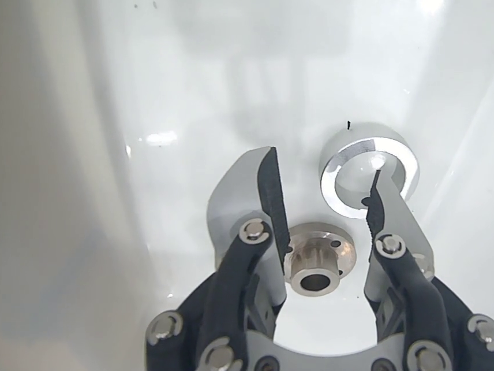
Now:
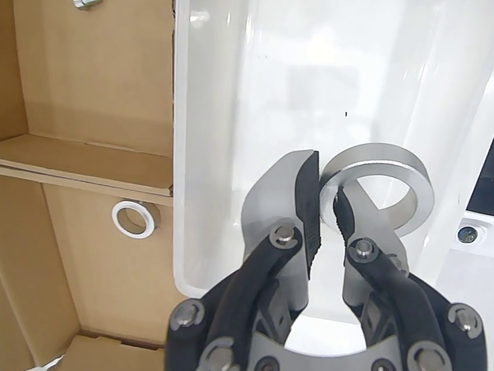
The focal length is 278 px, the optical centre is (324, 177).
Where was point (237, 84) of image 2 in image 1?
[103, 73]
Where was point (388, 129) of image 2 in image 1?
[426, 145]
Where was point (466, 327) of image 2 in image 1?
on the gripper
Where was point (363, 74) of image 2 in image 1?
[386, 40]
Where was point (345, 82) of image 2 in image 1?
[348, 60]
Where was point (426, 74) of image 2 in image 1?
out of view
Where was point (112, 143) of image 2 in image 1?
out of view
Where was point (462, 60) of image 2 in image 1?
out of view
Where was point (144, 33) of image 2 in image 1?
out of view
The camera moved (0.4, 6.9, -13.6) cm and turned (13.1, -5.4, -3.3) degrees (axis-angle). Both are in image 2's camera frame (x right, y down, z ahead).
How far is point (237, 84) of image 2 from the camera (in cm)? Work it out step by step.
Same point in image 1: (103, 73)
Lens distortion: too large to triangulate
Estimated depth ~ 26.4 cm
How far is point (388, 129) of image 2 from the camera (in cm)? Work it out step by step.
Same point in image 1: (426, 145)
Lens distortion: small
With the camera's turn undone = (426, 145) rotated by (-13.1, 5.4, 3.3) degrees = (457, 216)
Parallax in y = 216 - 129 = 87 px
Pixels from centre = 216 - 177 = 39 px
Depth = (focal length * move down - pixels from centre * move ahead) / parallax = (278 * 6.9 - 39 * (-13.6)) / 87 = (1918.2 - (-530.4)) / 87 = 2448.6 / 87 = 28.1 cm
